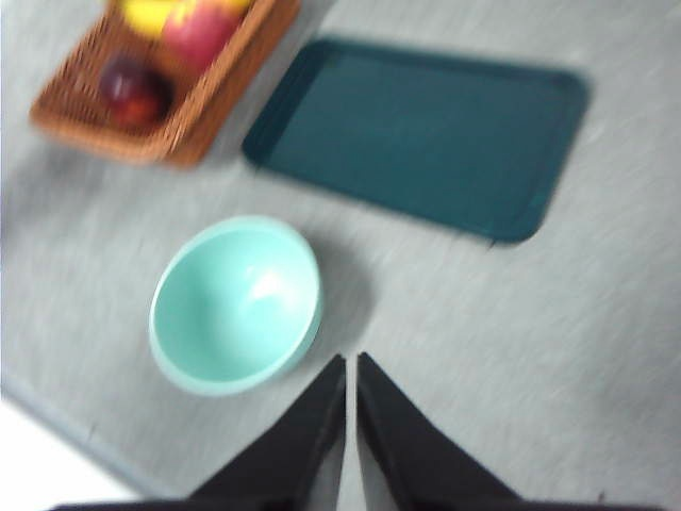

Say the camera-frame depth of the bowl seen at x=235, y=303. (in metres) About 0.378 m
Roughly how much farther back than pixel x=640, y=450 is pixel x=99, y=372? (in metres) About 0.118 m
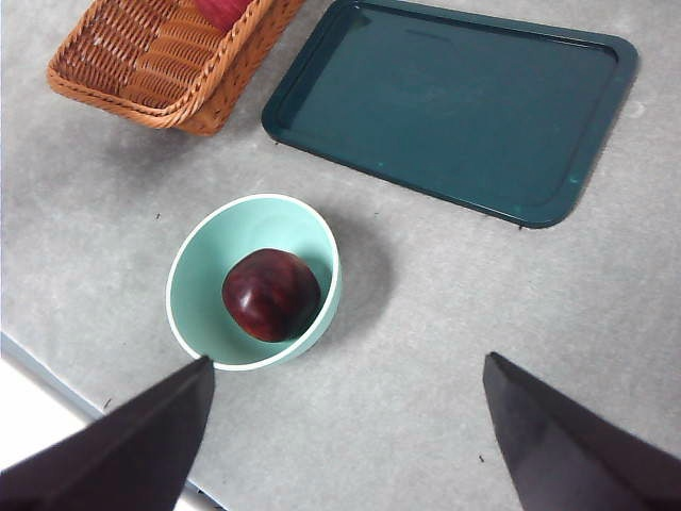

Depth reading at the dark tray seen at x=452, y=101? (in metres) About 0.377 m
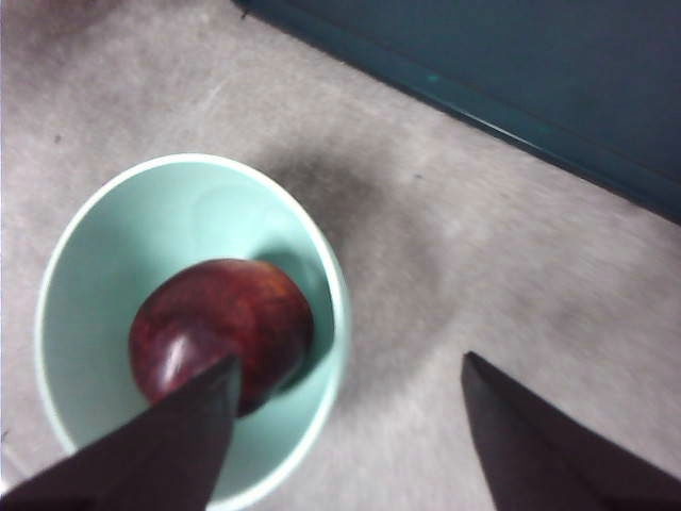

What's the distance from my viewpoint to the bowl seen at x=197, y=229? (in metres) About 0.217 m
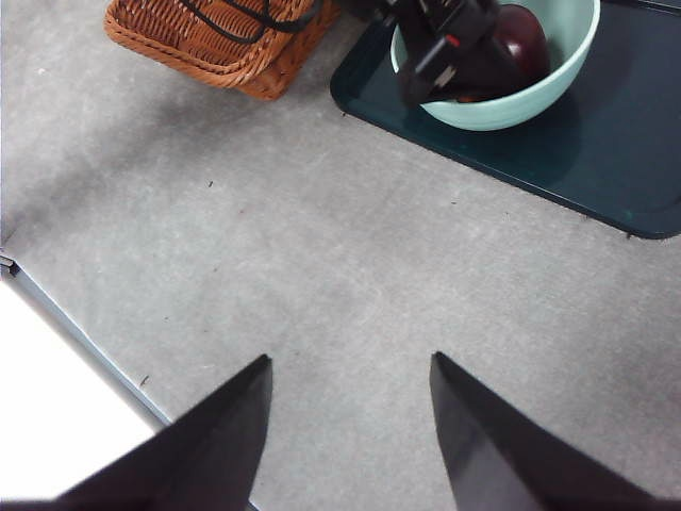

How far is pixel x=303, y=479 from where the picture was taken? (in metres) About 0.284 m
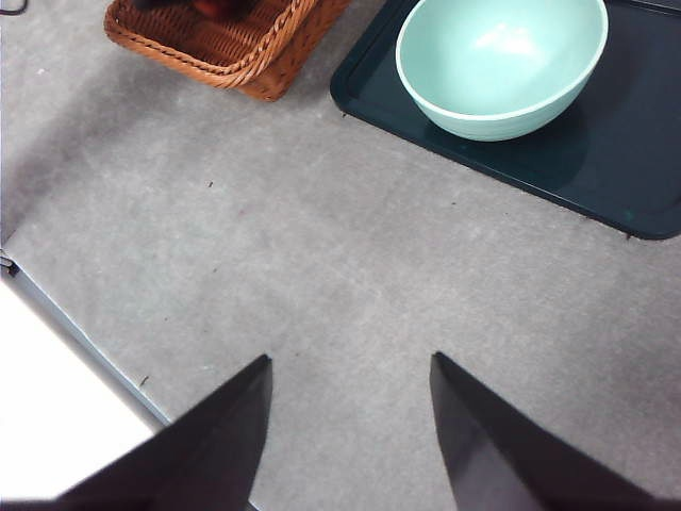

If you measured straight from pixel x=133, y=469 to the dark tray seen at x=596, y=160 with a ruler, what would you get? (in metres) About 0.304 m
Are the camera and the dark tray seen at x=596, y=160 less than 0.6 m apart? Yes
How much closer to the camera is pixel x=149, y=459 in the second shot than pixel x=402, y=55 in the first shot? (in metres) 0.346 m
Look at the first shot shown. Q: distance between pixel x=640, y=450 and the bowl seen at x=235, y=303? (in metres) About 0.284 m
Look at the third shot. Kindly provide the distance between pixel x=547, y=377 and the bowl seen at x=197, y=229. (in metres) About 0.158 m
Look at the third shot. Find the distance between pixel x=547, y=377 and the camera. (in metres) About 0.178 m
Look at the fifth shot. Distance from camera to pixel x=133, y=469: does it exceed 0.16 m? No
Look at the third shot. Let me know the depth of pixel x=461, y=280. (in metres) About 0.190 m
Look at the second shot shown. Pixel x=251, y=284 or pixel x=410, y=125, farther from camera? Pixel x=410, y=125
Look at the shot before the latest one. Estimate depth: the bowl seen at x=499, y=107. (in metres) About 0.263 m
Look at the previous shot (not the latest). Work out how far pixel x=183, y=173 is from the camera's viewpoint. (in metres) About 0.404 m
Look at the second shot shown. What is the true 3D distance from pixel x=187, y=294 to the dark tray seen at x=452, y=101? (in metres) About 0.250 m
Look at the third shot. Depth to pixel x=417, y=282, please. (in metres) About 0.195 m
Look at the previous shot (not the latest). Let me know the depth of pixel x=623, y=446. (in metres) About 0.242 m
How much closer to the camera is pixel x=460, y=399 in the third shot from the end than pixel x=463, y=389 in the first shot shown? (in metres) 0.121 m
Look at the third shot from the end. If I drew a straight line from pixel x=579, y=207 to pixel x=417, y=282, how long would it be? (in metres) About 0.067 m
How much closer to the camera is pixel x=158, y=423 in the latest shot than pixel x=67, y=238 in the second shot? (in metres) 0.115 m
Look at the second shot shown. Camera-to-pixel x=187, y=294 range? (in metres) About 0.352 m
